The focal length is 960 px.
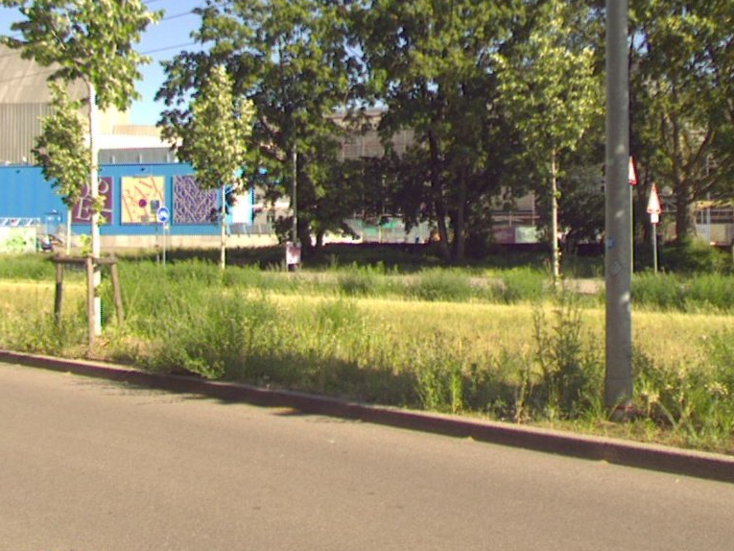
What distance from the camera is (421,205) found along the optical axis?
1700 inches

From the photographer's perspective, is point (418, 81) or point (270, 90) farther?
point (270, 90)

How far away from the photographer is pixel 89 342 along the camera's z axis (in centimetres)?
1103

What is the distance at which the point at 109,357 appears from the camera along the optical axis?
10.2 meters

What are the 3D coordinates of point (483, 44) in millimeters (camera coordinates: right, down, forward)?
(4891, -9482, 39832)

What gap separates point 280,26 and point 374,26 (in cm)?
485

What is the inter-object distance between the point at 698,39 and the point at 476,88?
10.6 metres

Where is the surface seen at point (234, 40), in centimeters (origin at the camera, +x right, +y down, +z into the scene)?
(-576, -995, 4115)

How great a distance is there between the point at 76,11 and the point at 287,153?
3119 cm

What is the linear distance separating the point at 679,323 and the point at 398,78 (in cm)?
2639

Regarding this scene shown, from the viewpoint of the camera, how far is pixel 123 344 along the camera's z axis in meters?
10.3

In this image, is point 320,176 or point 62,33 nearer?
point 62,33

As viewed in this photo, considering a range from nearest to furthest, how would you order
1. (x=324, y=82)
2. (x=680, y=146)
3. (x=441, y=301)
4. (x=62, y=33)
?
(x=62, y=33) → (x=441, y=301) → (x=324, y=82) → (x=680, y=146)

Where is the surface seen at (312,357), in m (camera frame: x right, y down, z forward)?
(-0.57, 0.83, 10.09)

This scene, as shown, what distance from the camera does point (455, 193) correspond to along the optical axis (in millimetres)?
40561

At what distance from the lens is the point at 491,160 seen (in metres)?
44.2

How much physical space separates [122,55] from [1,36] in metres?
1.46

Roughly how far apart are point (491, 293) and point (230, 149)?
10612 millimetres

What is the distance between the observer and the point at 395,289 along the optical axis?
804 inches

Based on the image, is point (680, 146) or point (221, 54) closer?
point (221, 54)

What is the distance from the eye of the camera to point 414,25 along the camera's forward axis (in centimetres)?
4211

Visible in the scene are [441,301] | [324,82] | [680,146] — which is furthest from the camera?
[680,146]

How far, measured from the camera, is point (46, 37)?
1126cm
